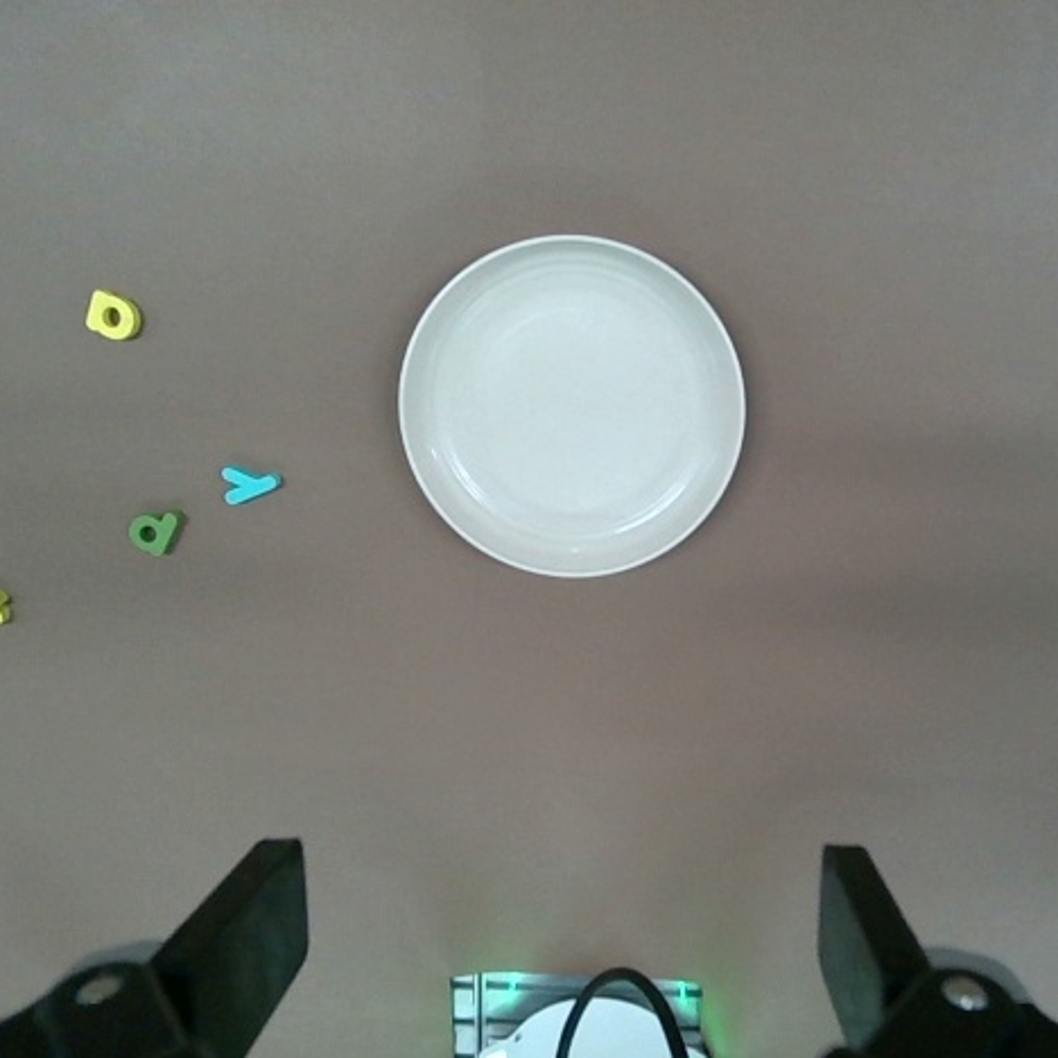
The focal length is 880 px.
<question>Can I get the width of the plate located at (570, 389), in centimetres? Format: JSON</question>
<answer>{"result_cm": 19.7}</answer>
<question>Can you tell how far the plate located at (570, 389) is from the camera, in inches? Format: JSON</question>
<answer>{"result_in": 20.3}</answer>
